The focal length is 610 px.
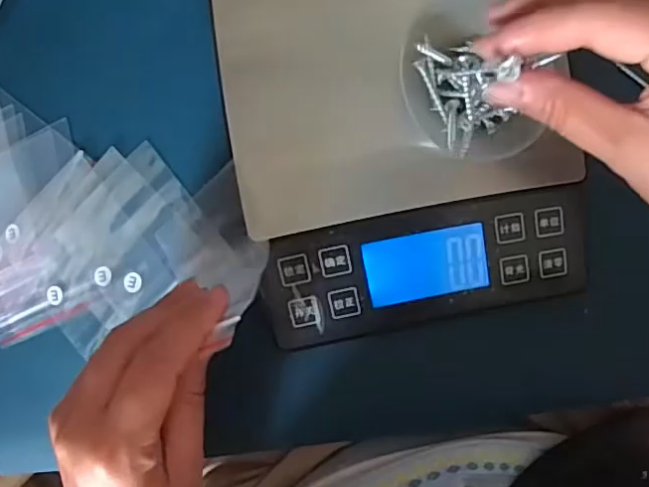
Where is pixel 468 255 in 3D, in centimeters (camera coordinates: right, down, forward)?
(7.0, 0.5, 29.3)

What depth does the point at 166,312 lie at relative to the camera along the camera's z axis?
0.799 feet

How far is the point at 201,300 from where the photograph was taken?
0.243 meters

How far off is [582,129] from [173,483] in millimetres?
200

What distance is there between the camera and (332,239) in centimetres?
29.1

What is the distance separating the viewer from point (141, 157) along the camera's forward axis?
312 millimetres

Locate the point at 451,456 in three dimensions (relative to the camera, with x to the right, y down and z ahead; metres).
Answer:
(0.067, 0.116, 0.315)

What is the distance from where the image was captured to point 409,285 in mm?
297

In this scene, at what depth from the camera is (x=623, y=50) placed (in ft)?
0.549

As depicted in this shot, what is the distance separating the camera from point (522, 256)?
0.291m

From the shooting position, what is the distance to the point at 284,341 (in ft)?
1.011

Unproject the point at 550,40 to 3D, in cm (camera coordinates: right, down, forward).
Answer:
(6.9, -6.8, 18.2)

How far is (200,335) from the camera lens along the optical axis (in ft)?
0.763
